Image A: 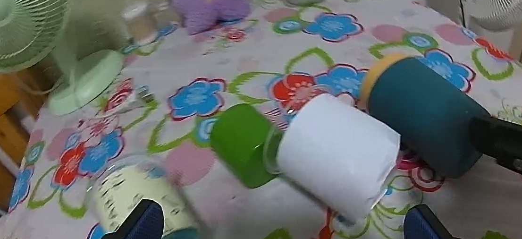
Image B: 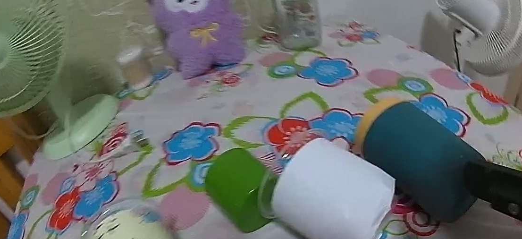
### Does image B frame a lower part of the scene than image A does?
no

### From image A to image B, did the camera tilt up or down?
up

